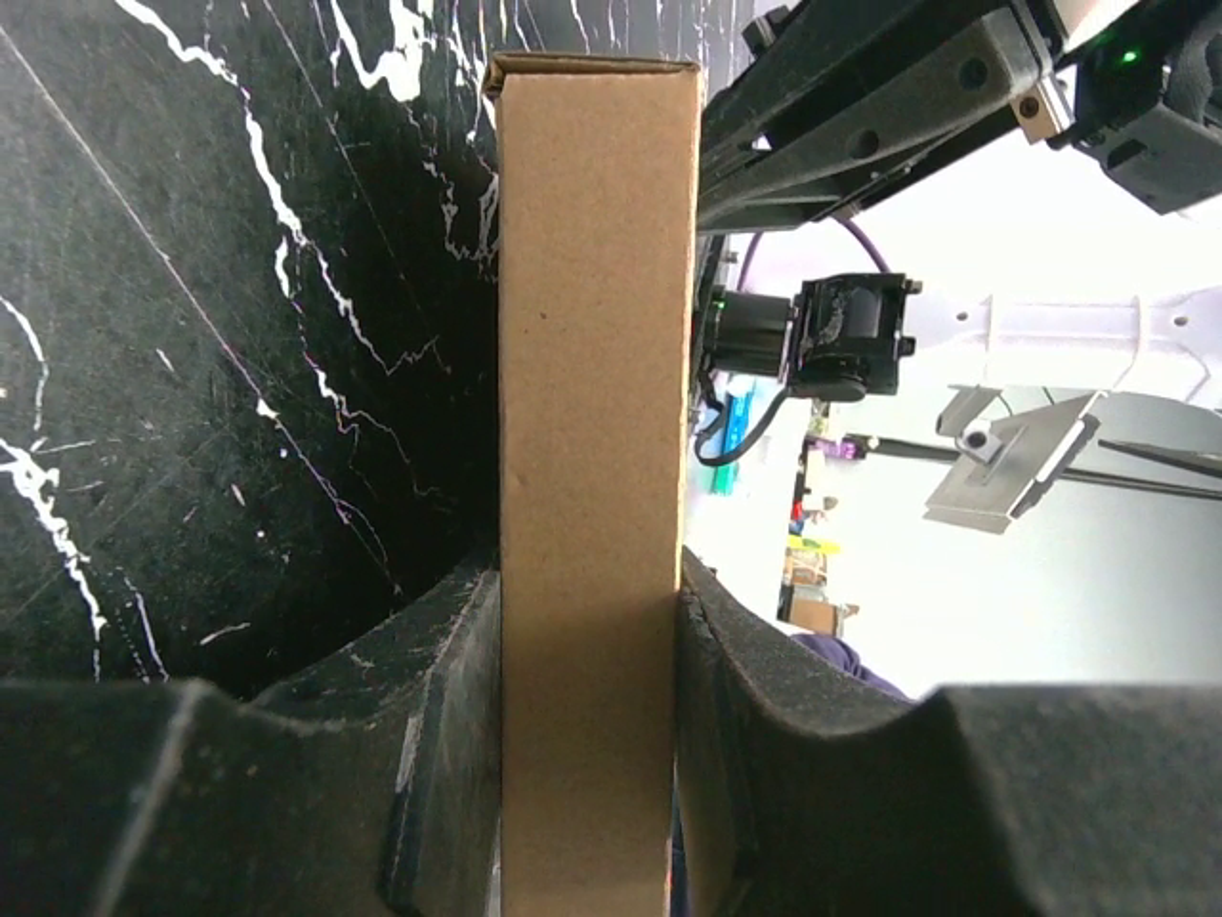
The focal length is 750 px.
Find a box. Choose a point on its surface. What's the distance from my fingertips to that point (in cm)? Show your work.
Where the fingertips would meet: pixel (587, 559), depth ≈ 14.9 cm
Box: pixel (596, 132), depth ≈ 10.5 cm
Forward = object depth − fingertip depth = 10.5 − 14.9 = -4.4 cm
Right of the fingertips ≈ 0.2 cm
Down from the fingertips ≈ -6.5 cm
Distance = √(forward² + right² + down²) = √((-4.4)² + 0.2² + (-6.5)²) = 7.9 cm
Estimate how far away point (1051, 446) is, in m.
0.897
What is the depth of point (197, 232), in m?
0.089
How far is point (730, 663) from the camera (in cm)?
8.4
